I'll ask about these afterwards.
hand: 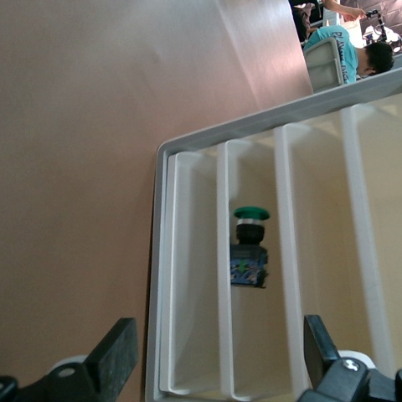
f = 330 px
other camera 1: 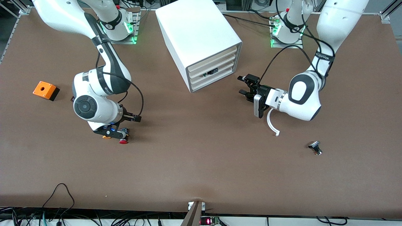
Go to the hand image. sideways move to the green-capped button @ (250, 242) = right by 19 millimeters
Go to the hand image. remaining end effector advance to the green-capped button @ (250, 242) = 168 millimeters
